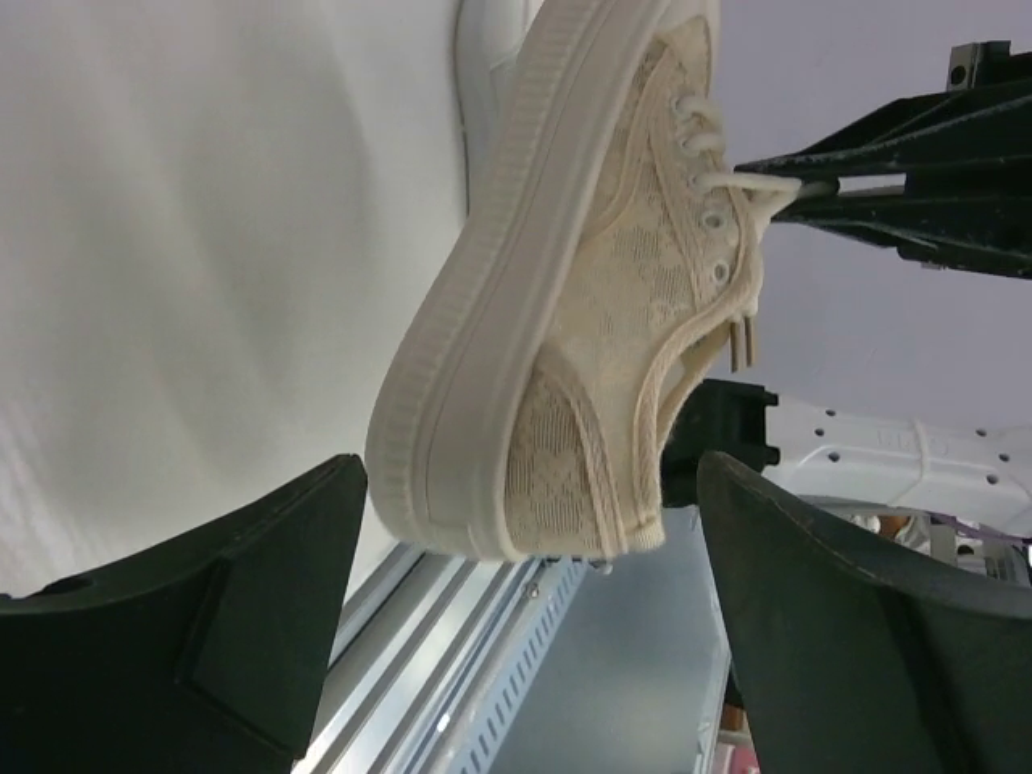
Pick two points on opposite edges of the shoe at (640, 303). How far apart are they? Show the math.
Physical size ≈ 10.6 cm
Opposite edges: (463, 231), (754, 350)
Size in pixels = √((754 − 463)² + (350 − 231)²) = 314 px
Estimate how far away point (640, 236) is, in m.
0.192
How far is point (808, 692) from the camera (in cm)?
8.9
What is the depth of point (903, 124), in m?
0.214
